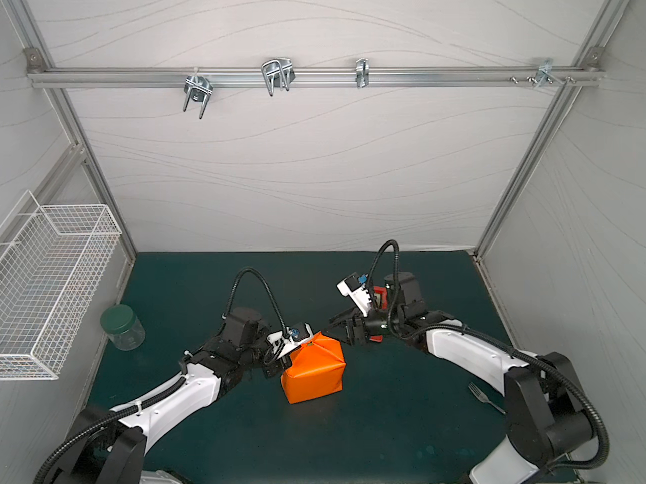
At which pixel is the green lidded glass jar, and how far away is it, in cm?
(127, 331), 94.0 cm
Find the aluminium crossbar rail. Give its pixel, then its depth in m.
(568, 76), 0.816 m
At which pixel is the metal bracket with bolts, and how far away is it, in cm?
(546, 73), 78.6 cm
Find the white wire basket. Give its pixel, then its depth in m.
(18, 309), 0.700 m
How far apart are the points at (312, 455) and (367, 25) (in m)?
0.94
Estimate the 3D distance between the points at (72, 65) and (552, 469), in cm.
118.4
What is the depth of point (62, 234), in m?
0.83
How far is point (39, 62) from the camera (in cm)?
78.7
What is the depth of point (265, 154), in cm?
99.4
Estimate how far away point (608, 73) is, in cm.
79.5
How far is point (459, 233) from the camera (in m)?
1.23
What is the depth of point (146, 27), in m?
0.78
